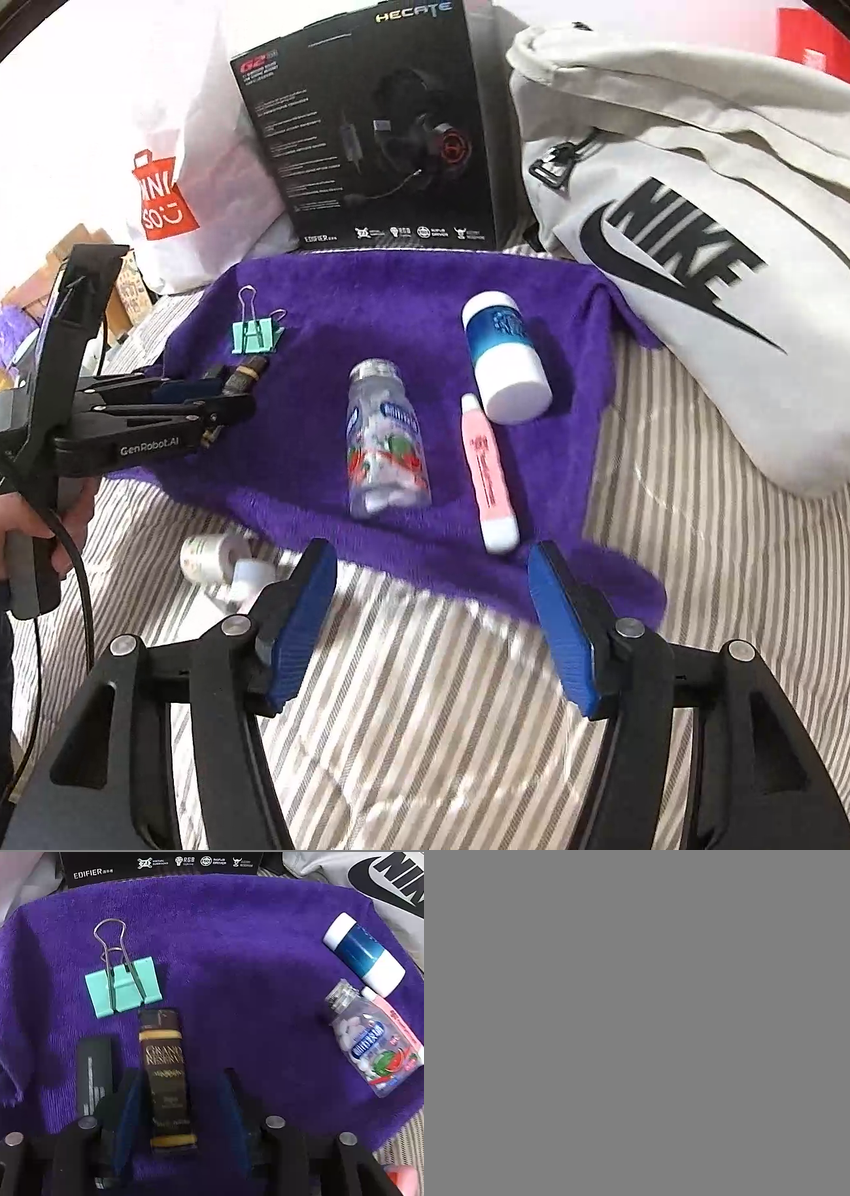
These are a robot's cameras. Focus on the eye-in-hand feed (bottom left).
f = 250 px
Input: When you look at this photo, can you tell me which of the two, the blue-white bottle seen at [363, 954] or the teal binder clip seen at [124, 989], is positioned farther away from the camera that took it?
Output: the blue-white bottle
Input: Next: the spot at [353, 1085] or the purple towel seen at [226, 940], which is closer to the camera?
Output: the spot at [353, 1085]
Input: What is the depth value of the spot at [264, 1170]?
Output: approximately 67mm
